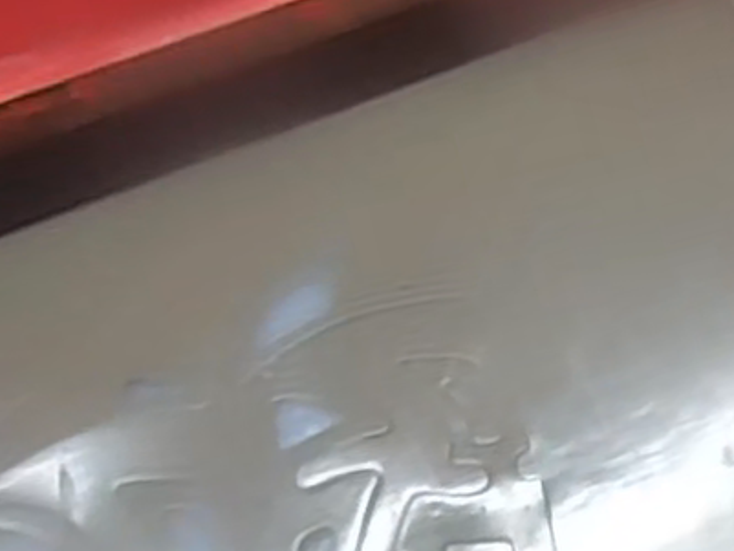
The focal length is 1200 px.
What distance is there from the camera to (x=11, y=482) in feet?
1.73

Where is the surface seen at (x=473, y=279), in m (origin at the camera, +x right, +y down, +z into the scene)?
(0.048, 0.002, 0.543)

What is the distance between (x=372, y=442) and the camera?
50.3cm

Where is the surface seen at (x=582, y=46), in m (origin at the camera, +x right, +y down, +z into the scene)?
(0.113, -0.120, 0.618)

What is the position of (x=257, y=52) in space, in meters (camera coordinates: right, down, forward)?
(-0.049, -0.103, 0.563)

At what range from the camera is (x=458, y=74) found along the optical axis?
620 mm

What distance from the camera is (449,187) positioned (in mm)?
573

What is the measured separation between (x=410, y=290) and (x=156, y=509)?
0.14m

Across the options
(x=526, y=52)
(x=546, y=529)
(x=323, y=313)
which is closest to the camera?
(x=546, y=529)

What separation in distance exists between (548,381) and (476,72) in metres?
0.19

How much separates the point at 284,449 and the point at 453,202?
14.1 cm

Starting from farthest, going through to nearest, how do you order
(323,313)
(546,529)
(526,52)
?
(526,52), (323,313), (546,529)

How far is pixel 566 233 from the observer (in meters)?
0.55

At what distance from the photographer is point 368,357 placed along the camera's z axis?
527mm

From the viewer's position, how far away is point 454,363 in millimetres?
518

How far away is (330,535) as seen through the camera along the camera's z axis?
486 mm

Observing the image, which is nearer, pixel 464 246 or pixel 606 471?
pixel 606 471

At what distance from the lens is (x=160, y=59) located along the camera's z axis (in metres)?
0.56

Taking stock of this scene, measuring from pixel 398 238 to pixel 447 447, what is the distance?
0.357 ft

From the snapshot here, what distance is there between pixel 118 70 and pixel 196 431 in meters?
0.17

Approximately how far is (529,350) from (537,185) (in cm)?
9.3

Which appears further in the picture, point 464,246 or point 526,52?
point 526,52
